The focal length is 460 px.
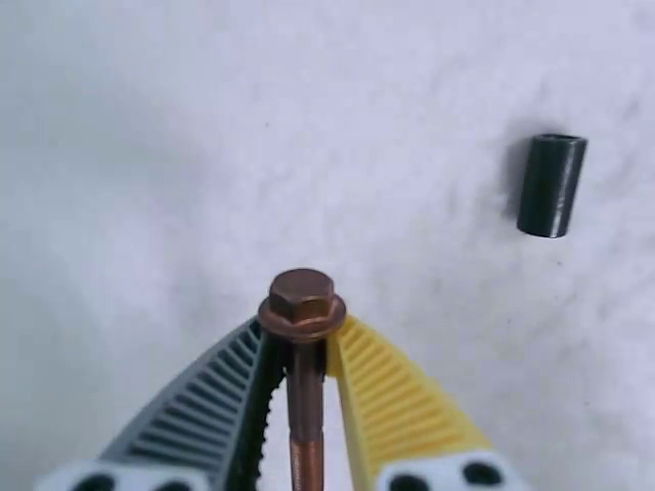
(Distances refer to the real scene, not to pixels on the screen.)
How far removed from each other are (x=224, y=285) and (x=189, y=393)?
10.7cm

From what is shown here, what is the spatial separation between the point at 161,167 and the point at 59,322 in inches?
3.52

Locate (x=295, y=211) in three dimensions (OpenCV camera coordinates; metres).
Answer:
(-0.014, -0.015, 0.187)

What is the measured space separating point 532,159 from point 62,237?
7.46 inches

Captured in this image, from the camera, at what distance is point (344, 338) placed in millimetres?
115

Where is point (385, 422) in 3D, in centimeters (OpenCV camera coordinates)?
(1.1, 3.5, 9.1)

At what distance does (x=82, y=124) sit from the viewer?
0.181 m

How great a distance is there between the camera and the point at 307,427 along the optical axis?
12.5 cm

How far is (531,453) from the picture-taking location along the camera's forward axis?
0.709 feet

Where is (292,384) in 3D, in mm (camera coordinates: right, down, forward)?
(-10, 36, 120)

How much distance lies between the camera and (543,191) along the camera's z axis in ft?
0.538

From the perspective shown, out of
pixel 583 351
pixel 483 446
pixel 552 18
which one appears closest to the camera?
pixel 483 446

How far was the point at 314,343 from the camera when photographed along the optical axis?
0.114 m

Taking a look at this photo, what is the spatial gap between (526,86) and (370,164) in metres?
0.062

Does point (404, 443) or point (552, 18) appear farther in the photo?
point (552, 18)

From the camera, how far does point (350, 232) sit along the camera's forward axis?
0.189 metres

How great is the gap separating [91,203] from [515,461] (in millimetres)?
222

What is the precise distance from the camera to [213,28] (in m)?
0.167

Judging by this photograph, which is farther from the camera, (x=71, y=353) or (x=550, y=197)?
(x=71, y=353)

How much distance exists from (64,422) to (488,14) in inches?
10.12

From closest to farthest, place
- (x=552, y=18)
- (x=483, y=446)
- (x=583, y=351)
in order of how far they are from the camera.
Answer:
1. (x=483, y=446)
2. (x=552, y=18)
3. (x=583, y=351)

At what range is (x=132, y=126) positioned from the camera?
0.180 meters

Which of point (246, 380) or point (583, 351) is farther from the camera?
point (583, 351)
